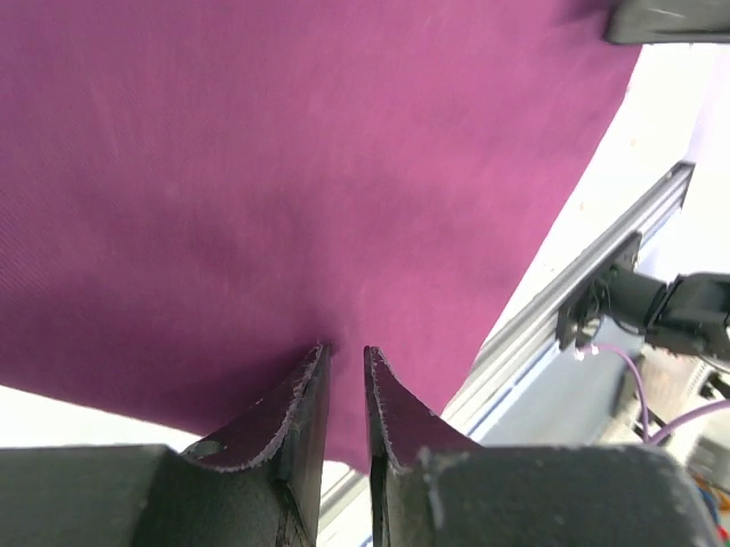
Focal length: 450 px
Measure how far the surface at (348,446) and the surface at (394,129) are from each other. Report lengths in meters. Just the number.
0.120

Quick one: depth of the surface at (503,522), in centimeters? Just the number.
3.0

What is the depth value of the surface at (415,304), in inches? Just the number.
7.3

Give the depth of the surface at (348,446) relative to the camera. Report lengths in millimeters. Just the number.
175

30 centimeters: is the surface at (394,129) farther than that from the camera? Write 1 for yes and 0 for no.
0

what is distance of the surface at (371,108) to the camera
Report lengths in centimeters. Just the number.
13.2

